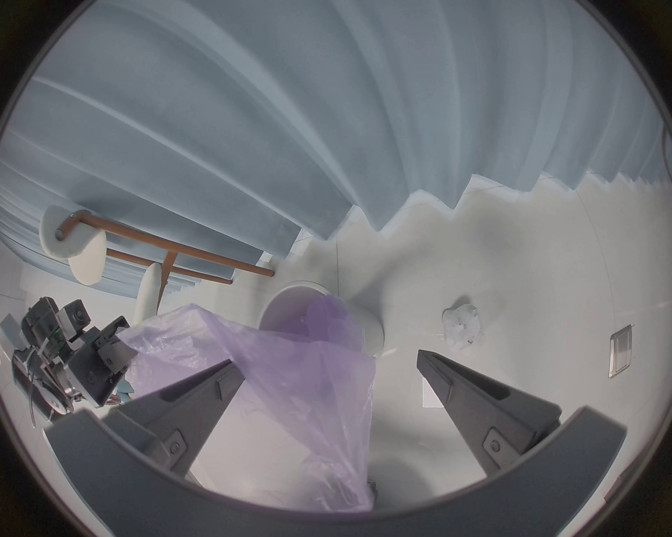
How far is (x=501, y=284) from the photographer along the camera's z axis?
32.9 cm

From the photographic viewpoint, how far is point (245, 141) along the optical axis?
27.1 cm

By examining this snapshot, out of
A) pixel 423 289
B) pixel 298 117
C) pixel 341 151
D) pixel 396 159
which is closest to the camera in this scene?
pixel 298 117

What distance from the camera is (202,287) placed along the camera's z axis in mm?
1062

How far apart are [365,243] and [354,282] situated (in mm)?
121

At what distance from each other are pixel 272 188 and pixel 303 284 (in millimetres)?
222

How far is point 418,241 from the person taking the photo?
0.460 metres

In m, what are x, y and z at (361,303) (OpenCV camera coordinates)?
(0.070, 0.095, 0.504)

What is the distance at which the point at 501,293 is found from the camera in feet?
1.067

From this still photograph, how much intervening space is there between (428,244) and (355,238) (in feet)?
0.722

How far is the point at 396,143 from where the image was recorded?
0.312 meters

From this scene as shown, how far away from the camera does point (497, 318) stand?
0.318 metres

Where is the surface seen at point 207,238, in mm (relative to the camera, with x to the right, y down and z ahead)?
(-448, -108, 548)

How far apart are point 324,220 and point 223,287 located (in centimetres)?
75.9

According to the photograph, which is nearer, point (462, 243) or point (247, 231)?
point (462, 243)

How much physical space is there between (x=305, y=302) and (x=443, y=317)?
318mm

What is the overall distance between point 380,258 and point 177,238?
65.0 centimetres

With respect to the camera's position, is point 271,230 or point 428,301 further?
point 271,230

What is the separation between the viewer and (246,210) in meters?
0.473

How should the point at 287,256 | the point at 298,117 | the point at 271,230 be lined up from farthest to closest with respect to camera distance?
the point at 287,256
the point at 271,230
the point at 298,117

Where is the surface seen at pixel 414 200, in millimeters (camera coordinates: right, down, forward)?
(229, -201, 485)

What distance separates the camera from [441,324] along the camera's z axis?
38.3 cm

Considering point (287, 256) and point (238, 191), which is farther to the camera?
point (287, 256)
